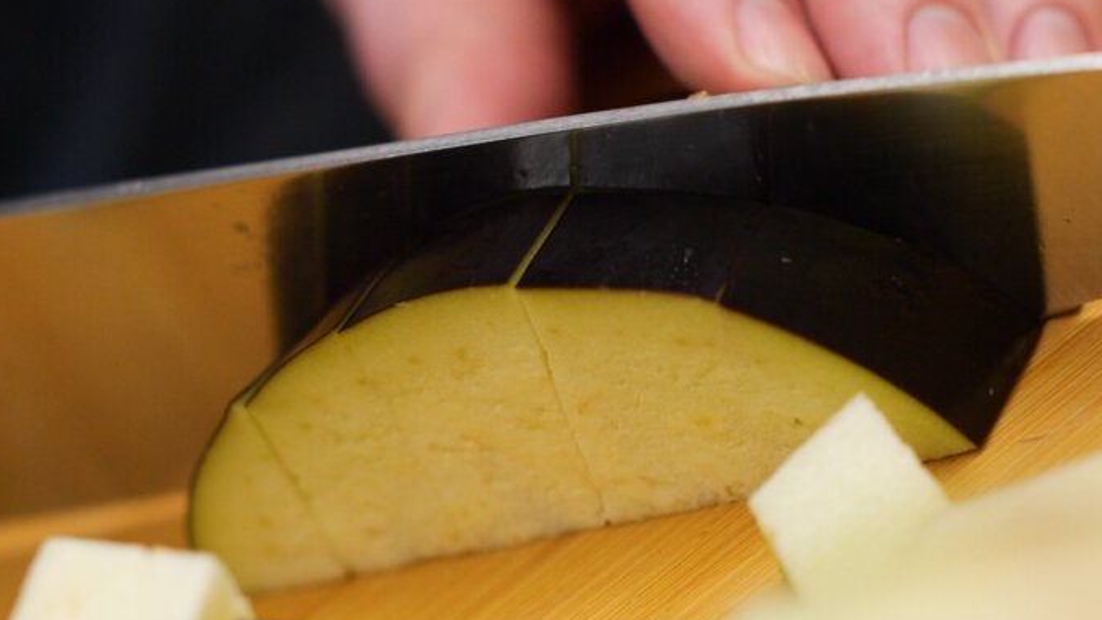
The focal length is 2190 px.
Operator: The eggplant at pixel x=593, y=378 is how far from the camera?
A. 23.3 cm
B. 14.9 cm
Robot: A
